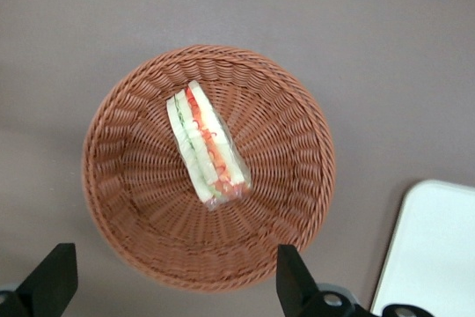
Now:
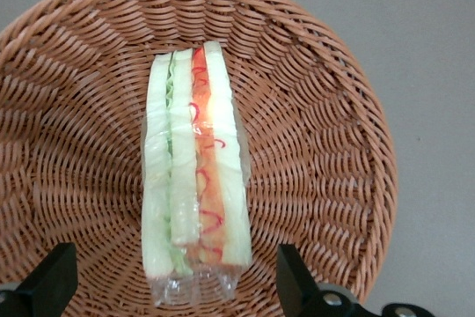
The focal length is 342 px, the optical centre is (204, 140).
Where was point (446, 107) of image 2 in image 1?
[349, 52]
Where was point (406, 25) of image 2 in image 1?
[301, 16]
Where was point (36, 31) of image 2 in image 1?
[106, 117]
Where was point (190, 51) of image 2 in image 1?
[183, 91]
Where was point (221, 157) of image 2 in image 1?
[216, 140]
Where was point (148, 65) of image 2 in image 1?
[164, 107]
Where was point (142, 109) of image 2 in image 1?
[172, 131]
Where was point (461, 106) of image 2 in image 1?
[358, 47]
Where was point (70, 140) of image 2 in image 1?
[141, 164]
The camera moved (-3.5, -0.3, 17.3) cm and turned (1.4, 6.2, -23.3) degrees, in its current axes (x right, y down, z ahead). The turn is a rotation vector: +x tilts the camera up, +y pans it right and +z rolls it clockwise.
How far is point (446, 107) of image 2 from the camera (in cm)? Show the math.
In image 1: (349, 52)
Lens distortion: small
With the camera's turn undone = (349, 52) rotated by (-1.4, -6.2, 23.3) degrees = (327, 118)
Shift in x = 327 - 446 = -119 px
Pixels from centre = 327 - 204 = 123 px
Depth = (focal length * move right - pixels from centre * move ahead) / shift = (342 * (-3.5) - 123 * 17.3) / (-119) = (-1197 - 2127.9) / (-119) = -3324.9 / (-119) = 27.9 cm
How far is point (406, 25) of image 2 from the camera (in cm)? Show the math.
In image 1: (301, 16)
Lens distortion: small
With the camera's turn undone = (301, 16) rotated by (-1.4, -6.2, 23.3) degrees = (300, 68)
Shift in x = 300 - 406 = -106 px
Pixels from centre = 300 - 204 = 96 px
Depth = (focal length * move right - pixels from centre * move ahead) / shift = (342 * (-3.5) - 96 * 17.3) / (-106) = (-1197 - 1660.8) / (-106) = -2857.8 / (-106) = 27.0 cm
